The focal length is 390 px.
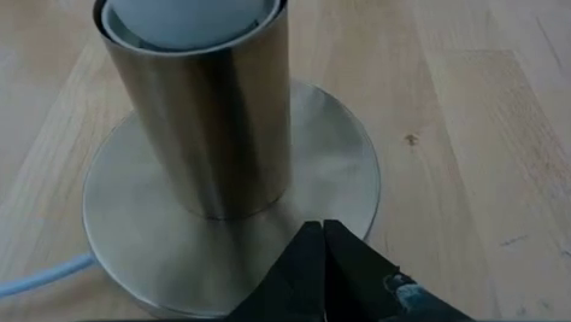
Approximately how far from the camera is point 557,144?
156mm

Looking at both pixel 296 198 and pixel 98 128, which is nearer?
pixel 296 198

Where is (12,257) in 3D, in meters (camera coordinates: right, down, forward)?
(-0.095, 0.034, 0.134)

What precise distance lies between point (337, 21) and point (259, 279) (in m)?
0.152

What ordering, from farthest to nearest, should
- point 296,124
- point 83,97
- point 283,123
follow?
point 83,97, point 296,124, point 283,123

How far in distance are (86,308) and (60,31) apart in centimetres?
16.4

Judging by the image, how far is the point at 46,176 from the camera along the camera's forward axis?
0.509ft

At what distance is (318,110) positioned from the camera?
0.513 feet

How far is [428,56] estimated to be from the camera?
19.2cm

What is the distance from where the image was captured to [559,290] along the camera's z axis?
0.393 feet

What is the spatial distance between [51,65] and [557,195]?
0.767ft

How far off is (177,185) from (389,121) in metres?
0.094

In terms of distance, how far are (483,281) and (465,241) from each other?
14 mm

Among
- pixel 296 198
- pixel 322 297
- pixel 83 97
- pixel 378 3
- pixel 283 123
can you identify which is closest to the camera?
pixel 322 297

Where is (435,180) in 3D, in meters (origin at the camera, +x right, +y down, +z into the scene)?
(0.057, 0.007, 0.147)

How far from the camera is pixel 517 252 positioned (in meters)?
0.128

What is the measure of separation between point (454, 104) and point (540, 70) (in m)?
0.050

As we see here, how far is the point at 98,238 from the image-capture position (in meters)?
0.125

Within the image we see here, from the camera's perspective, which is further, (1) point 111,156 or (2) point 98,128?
(2) point 98,128

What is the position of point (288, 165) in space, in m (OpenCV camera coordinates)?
(0.001, 0.002, 0.127)

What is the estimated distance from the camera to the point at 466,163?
151mm

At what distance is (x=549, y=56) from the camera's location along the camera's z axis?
0.620ft
